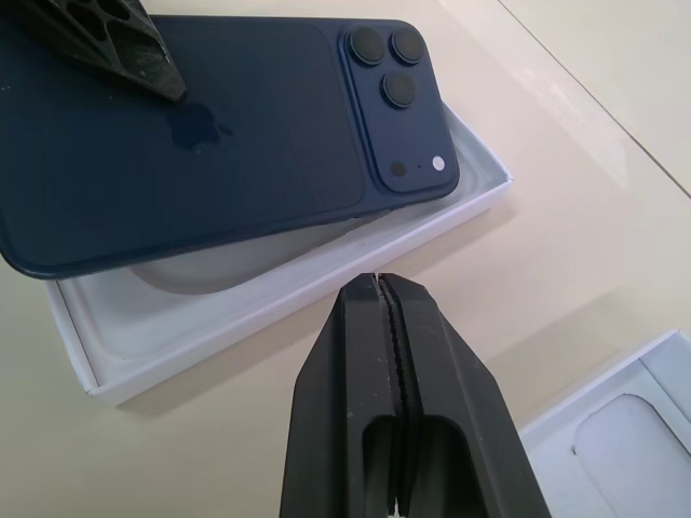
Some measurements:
Q: Which is the far one, the spot at pixel (243,277) or the spot at pixel (585,321)?
A: I think the spot at pixel (585,321).
Q: Is it the spot at pixel (282,250) or the spot at pixel (146,23) that's closer to the camera?
A: The spot at pixel (146,23).
Q: How far back from the lens is the spot at pixel (320,271)?
A: The depth is 7.0 inches.
Q: Does the spot at pixel (343,360) or the spot at pixel (357,127) sit farther from the camera?
A: The spot at pixel (357,127), it's more distant.
